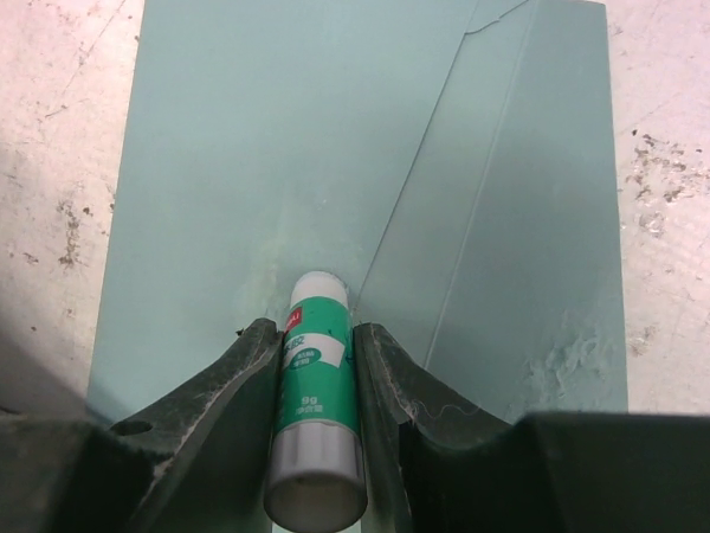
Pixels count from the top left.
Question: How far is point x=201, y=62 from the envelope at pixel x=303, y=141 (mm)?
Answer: 39

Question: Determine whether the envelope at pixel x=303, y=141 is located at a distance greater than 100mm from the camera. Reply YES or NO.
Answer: YES

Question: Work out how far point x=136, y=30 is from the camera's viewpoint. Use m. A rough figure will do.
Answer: 0.15

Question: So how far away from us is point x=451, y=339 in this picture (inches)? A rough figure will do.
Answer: 7

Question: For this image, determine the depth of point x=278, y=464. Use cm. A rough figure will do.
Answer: 9

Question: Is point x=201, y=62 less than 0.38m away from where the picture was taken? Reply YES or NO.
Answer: YES

